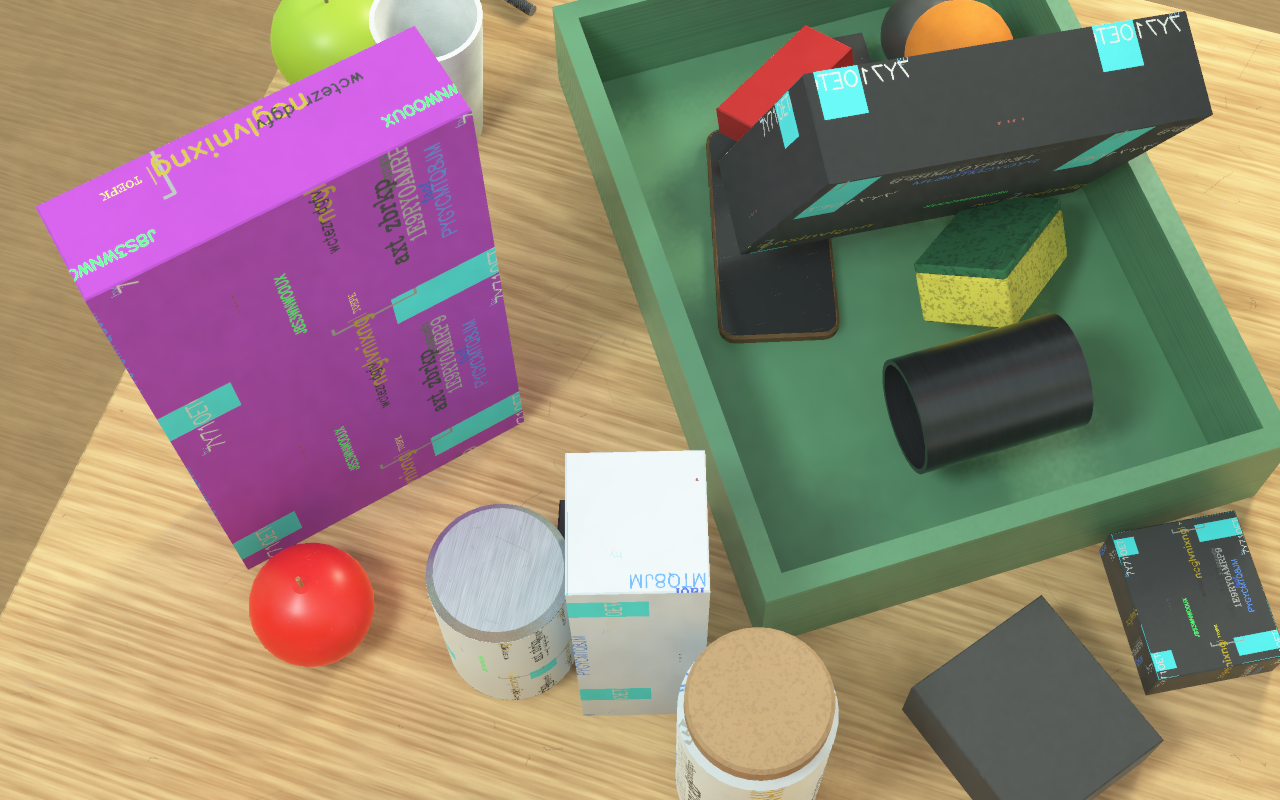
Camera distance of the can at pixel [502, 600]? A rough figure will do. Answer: About 35 inches
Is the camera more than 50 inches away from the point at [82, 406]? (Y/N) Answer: Y
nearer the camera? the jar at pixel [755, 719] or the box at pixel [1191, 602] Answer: The jar
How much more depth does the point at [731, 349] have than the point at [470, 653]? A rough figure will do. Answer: About 6 inches
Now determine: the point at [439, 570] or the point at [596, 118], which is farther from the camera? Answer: The point at [596, 118]
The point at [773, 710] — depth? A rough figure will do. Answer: About 32 inches
